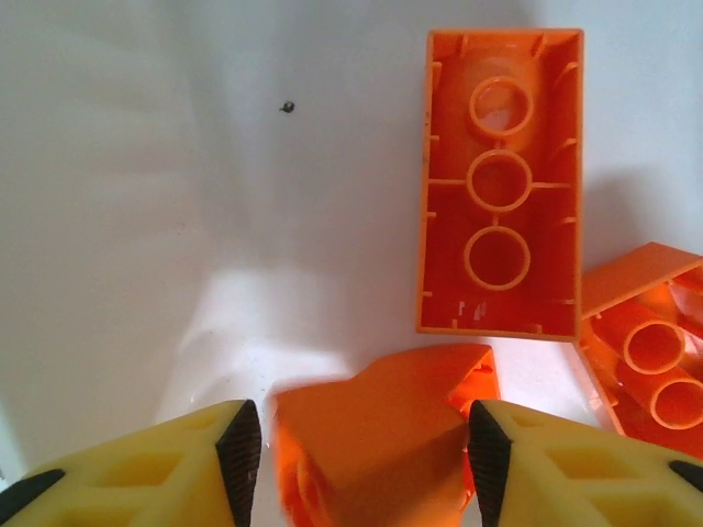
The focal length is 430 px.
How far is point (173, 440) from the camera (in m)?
0.073
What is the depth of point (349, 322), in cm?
12.7
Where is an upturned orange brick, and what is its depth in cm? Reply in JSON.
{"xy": [500, 181], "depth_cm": 9.0}
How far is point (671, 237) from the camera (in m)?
0.110
